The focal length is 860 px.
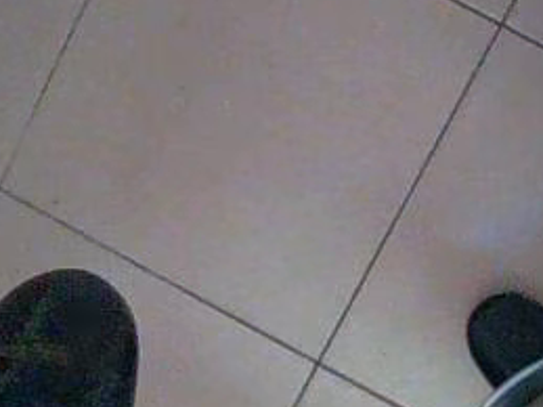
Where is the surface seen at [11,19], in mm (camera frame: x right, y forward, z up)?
(-202, 695, 142)

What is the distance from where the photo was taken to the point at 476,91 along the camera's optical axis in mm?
629

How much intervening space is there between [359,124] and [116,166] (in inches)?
7.69

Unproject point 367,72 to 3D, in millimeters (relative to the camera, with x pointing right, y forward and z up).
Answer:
(73, 643, 98)

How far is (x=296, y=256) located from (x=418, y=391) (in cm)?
14.2

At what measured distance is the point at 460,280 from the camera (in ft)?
2.10

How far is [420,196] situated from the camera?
0.64 m

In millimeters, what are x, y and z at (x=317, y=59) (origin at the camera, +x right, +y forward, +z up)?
(36, 650, 108)

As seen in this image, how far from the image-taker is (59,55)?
690 mm

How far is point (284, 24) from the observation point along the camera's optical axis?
0.65 meters

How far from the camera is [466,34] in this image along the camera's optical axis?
627 mm

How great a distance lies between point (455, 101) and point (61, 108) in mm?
308

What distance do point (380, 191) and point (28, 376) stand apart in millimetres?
580

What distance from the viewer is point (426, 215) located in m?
0.64

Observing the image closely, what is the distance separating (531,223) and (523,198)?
0.066 feet

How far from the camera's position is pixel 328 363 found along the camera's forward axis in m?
0.66

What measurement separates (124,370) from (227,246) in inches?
22.67

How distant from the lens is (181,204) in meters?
0.68
